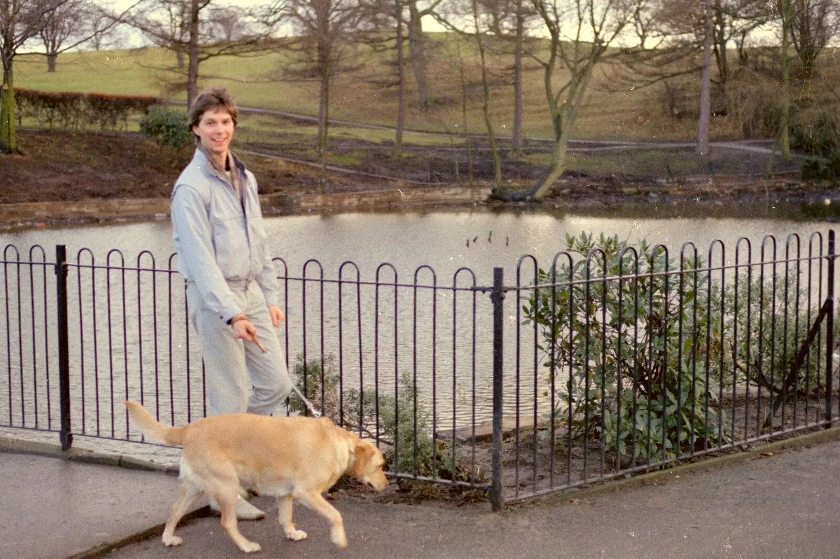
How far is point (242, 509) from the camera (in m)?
5.246
